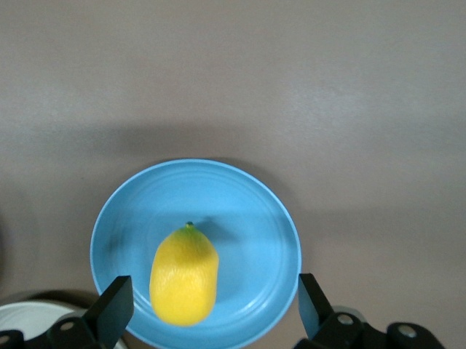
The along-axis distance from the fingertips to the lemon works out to two inches.
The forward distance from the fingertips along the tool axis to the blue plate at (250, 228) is four inches.
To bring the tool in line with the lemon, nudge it left.
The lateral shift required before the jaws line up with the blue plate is one inch to the right.
